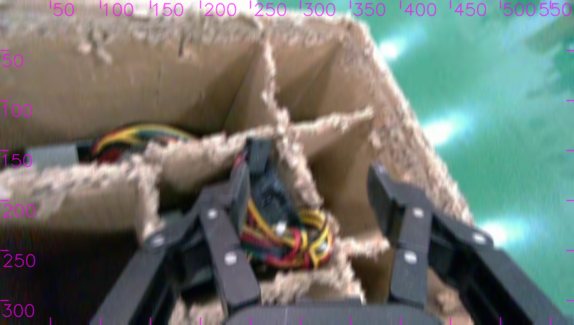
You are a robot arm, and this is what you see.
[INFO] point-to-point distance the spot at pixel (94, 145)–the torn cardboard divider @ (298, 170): 16 cm
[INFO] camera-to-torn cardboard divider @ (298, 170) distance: 19 cm
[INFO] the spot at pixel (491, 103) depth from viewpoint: 192 cm
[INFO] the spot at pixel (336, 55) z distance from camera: 26 cm
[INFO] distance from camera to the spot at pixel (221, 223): 11 cm
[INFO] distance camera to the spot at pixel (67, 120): 22 cm
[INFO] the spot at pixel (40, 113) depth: 21 cm
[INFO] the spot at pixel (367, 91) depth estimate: 24 cm
